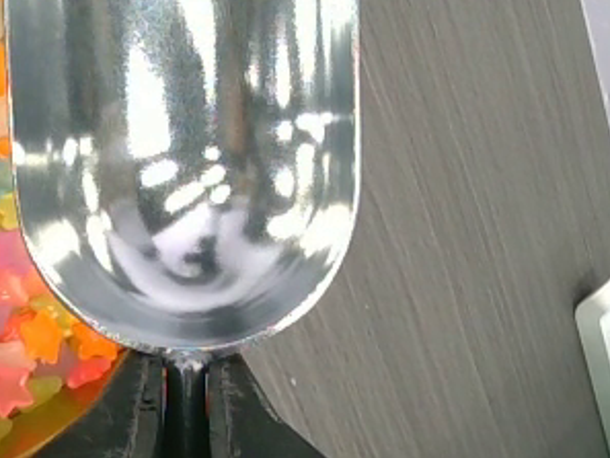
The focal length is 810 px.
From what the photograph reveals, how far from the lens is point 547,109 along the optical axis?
55.8 centimetres

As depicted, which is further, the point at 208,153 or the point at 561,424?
the point at 561,424

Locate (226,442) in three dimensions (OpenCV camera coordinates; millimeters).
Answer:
(-9, 26, 95)

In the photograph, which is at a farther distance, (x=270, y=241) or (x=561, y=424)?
(x=561, y=424)

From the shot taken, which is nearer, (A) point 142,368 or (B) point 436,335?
(A) point 142,368

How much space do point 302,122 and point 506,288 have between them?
43.4cm

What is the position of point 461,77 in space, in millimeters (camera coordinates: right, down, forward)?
(92, -90, 501)

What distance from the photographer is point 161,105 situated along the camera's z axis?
12.5cm

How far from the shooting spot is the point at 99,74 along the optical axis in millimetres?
124

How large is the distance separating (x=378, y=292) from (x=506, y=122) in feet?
0.491

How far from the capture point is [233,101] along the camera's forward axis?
126 mm

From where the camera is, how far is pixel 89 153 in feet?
0.411

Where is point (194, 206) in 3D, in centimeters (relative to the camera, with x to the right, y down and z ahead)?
(-1.8, -0.4, 12.6)

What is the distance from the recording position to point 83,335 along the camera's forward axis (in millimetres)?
329

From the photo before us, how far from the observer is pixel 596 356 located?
594 mm

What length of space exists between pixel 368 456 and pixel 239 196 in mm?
366

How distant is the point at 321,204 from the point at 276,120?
0.050ft

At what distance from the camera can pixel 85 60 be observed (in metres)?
0.123

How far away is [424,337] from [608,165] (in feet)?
0.716

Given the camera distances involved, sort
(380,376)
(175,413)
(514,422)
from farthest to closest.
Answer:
1. (514,422)
2. (380,376)
3. (175,413)

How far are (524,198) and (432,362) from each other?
0.130 metres

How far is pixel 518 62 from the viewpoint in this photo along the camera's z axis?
0.536 metres

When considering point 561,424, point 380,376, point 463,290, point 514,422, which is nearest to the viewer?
point 380,376
